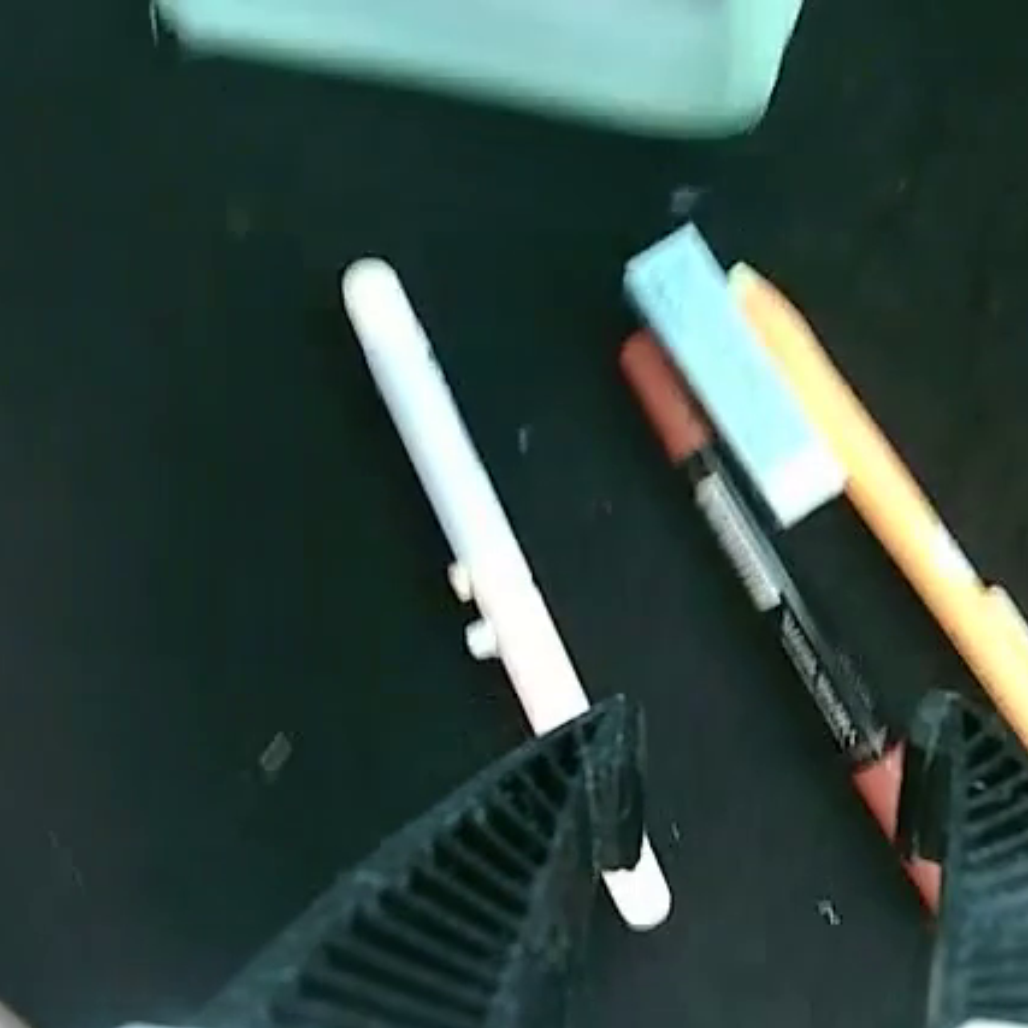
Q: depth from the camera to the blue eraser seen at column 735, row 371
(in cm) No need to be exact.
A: approximately 24 cm
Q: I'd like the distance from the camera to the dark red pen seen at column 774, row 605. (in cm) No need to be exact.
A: approximately 25 cm
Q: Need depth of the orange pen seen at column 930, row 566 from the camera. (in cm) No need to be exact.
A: approximately 25 cm
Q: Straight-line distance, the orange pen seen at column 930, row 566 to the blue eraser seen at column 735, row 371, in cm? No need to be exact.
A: approximately 6 cm
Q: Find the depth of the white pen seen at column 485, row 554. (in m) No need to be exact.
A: approximately 0.24 m
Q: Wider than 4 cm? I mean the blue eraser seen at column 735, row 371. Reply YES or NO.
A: NO
